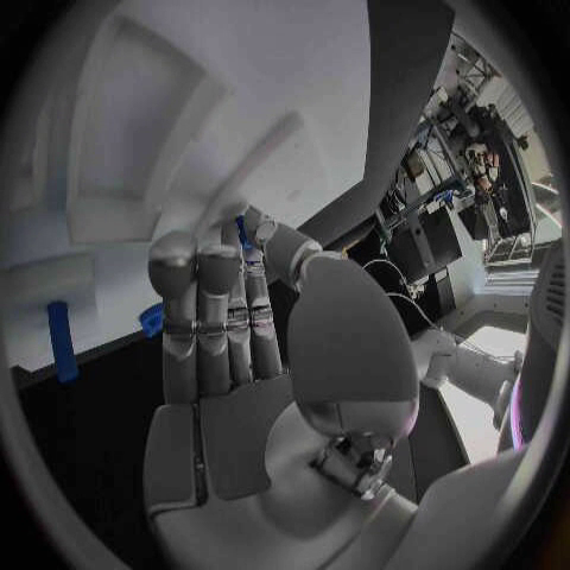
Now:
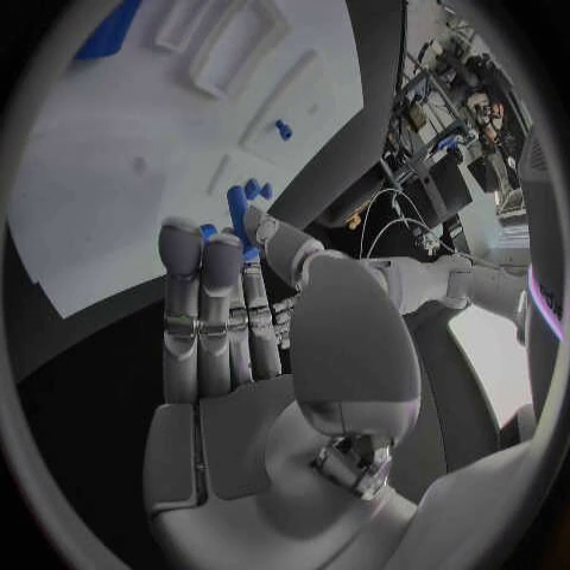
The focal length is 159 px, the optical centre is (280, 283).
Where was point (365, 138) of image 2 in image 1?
[360, 202]
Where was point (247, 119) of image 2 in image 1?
[192, 219]
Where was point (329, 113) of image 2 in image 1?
[318, 190]
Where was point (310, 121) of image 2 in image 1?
[290, 203]
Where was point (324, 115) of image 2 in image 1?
[311, 194]
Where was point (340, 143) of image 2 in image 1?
[330, 211]
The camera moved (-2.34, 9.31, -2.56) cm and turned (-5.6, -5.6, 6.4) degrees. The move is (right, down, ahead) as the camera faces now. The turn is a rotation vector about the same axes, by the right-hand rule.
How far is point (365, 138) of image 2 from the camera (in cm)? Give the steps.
Match in image 1: (360, 202)
Lens distortion: too large to triangulate
Estimated depth ≈ 28.4 cm
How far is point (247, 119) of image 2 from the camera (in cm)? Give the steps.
Match in image 1: (192, 219)
Lens distortion: too large to triangulate
Estimated depth ≈ 12.5 cm
